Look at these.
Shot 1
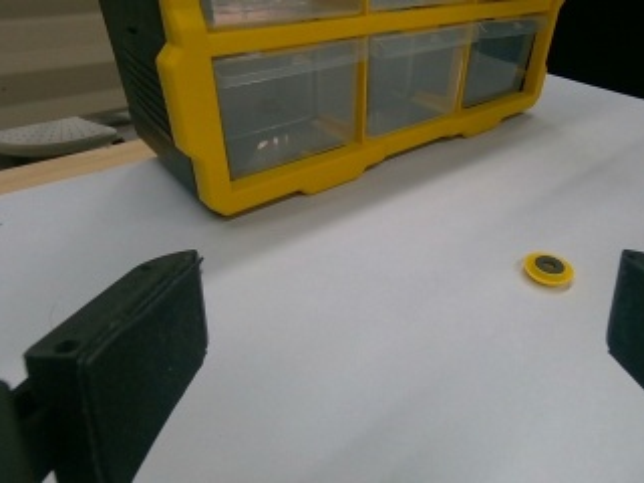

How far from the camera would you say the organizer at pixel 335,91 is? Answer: roughly 0.322 m
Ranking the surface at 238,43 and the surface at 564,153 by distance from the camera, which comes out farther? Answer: the surface at 564,153
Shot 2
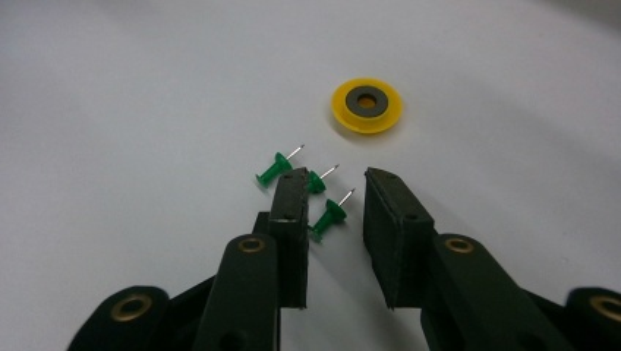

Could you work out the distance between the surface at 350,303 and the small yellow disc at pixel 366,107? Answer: roughly 0.077 m
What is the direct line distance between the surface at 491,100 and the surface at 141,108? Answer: roughly 0.155 m
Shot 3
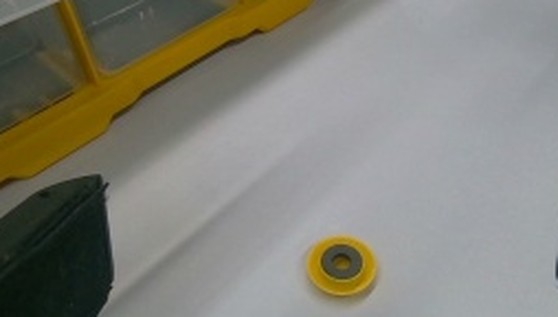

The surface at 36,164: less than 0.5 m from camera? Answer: yes
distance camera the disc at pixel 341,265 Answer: roughly 0.205 m
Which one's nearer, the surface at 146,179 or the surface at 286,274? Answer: the surface at 286,274
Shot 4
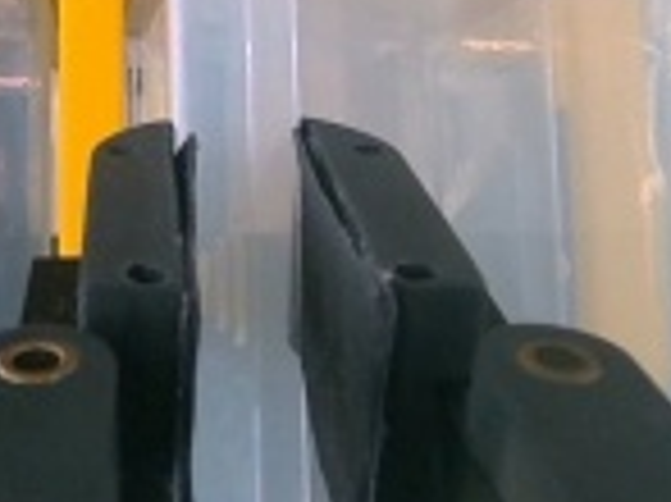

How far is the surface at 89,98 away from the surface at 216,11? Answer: roughly 0.082 m
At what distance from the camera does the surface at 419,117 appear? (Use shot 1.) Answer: roughly 0.390 m
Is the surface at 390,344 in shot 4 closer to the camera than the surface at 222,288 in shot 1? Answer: yes
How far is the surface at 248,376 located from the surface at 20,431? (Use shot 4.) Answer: roughly 0.031 m
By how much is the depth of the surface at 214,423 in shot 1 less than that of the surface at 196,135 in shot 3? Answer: 0.091 m
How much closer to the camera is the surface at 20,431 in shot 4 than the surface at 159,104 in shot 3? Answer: 0.239 m
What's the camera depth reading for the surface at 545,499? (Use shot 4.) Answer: roughly 0.067 m
